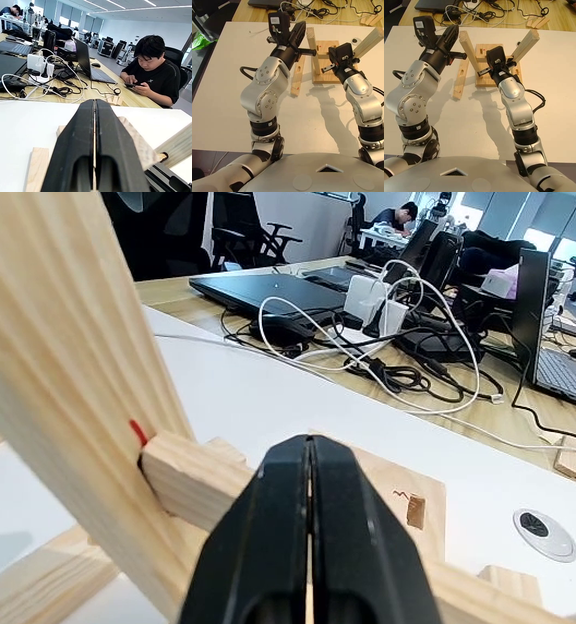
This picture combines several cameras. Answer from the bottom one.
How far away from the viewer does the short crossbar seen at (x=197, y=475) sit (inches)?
about 4.3 in

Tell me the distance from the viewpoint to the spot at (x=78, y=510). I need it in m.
about 0.106 m

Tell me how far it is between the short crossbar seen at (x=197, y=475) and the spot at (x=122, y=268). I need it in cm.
about 6.9 cm

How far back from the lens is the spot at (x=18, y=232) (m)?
about 0.080 m

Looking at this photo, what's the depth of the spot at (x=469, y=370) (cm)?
about 64.7 cm

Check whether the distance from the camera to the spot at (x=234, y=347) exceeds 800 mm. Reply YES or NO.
NO

